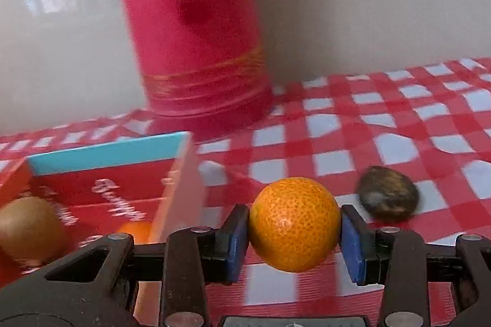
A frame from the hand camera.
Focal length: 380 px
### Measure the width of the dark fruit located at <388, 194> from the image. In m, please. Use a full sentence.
From the image, the width of the dark fruit located at <388, 194> is estimated at 0.042 m.

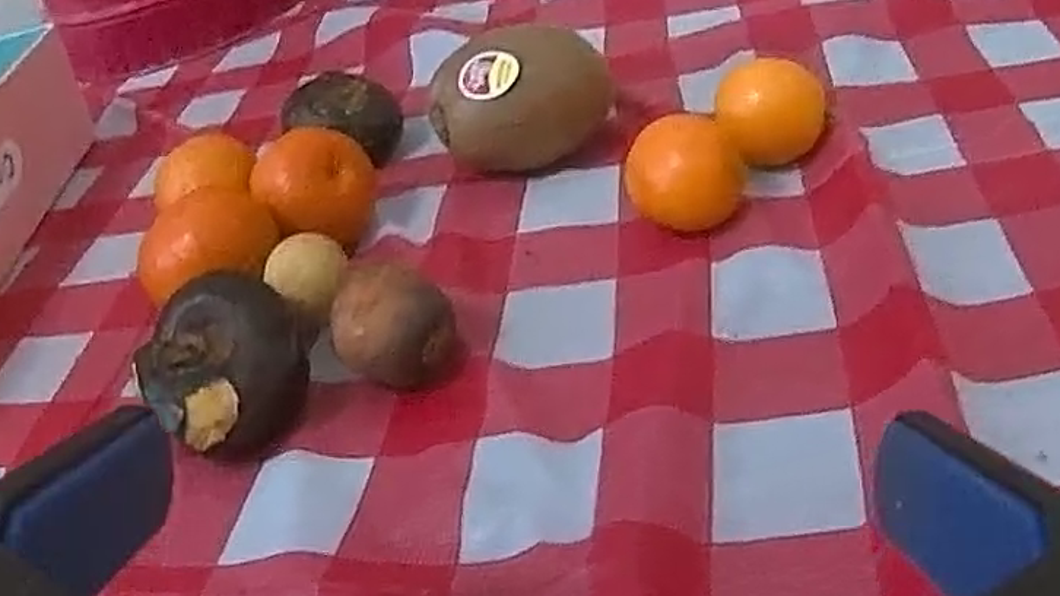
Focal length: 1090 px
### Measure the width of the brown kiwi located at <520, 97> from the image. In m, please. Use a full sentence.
From the image, the width of the brown kiwi located at <520, 97> is estimated at 0.056 m.

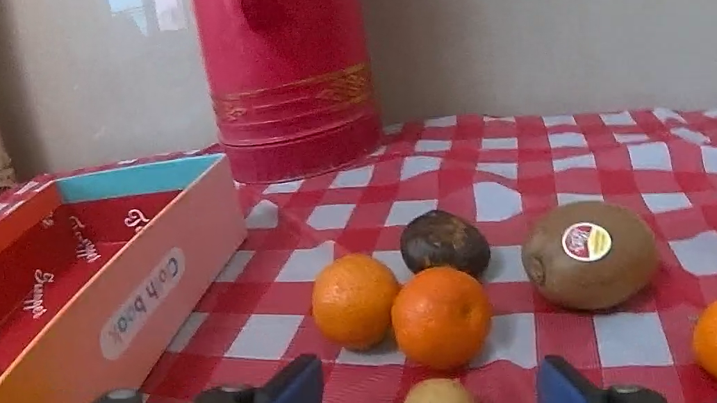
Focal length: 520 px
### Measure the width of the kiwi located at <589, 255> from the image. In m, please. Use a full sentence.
From the image, the width of the kiwi located at <589, 255> is estimated at 0.057 m.

